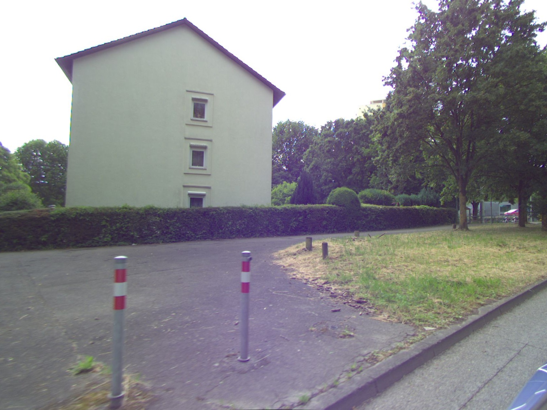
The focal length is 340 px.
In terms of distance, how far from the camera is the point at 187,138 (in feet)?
62.5

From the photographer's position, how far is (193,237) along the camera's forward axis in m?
15.4

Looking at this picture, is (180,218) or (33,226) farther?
(180,218)

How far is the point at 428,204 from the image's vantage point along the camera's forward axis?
95.9 ft

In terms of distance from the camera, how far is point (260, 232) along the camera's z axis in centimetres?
1700

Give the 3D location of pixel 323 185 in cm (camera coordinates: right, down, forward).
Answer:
(652, -244, 4385)

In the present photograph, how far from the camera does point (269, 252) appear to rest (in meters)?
10.4

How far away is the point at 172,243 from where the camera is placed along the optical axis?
577 inches

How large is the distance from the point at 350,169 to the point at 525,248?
3830 centimetres

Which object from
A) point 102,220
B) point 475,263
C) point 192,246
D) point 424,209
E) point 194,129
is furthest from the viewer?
point 424,209

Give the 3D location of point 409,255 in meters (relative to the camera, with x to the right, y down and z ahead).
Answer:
(3.19, 1.13, 7.93)

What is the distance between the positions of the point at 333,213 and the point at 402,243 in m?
9.07

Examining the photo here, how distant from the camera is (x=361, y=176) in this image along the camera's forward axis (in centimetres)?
4595

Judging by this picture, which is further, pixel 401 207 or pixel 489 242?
pixel 401 207

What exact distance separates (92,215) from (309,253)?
9378 millimetres

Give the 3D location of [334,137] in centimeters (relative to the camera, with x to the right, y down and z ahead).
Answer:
(842, -905, 4674)

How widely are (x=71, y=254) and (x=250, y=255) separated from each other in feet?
18.7

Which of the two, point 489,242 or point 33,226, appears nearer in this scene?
point 489,242

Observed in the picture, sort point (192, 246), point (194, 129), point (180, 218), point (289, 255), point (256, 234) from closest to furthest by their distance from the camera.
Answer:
point (289, 255) < point (192, 246) < point (180, 218) < point (256, 234) < point (194, 129)

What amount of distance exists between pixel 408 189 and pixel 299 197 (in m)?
16.7

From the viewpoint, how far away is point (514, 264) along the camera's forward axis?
23.2ft

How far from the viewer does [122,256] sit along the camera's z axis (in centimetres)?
992

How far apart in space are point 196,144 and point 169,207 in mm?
5075
